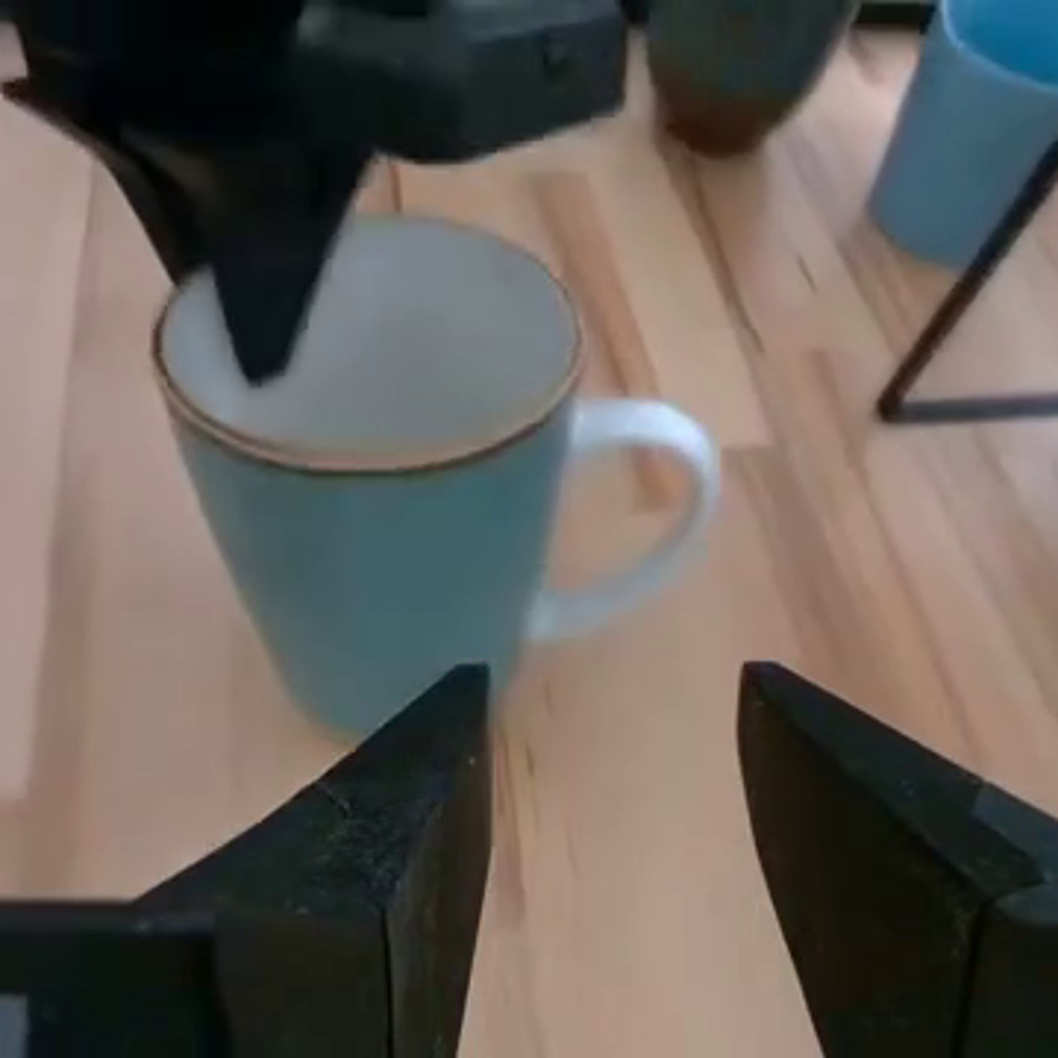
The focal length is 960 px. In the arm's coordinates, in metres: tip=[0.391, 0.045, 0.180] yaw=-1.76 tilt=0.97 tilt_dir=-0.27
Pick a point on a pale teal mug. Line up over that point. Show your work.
Pale teal mug: at (374, 501)
Spot straight below the gripper: (500, 991)
Gap right in the image ≈ -0.036 m
Gap up in the image ≈ 0.067 m
Image right, in the arm's axes = (cos(yaw), sin(yaw)) = (cos(-1.76), sin(-1.76)) = (-0.188, -0.982)
Image up, in the arm's axes = (-sin(yaw), cos(yaw)) = (0.982, -0.188)
Move = gap right · image right + gap up · image up = -0.036 · (-0.188, -0.982) + 0.067 · (0.982, -0.188) = (0.073, 0.023) m
New position = tip + move = (0.391, 0.045) + (0.073, 0.023) = (0.464, 0.068) m
Length of the move = √(0.073² + 0.023²) = 0.077 m
Lined up before the move (within 0.02 m)? 0.077 ≥ 0.02, so no
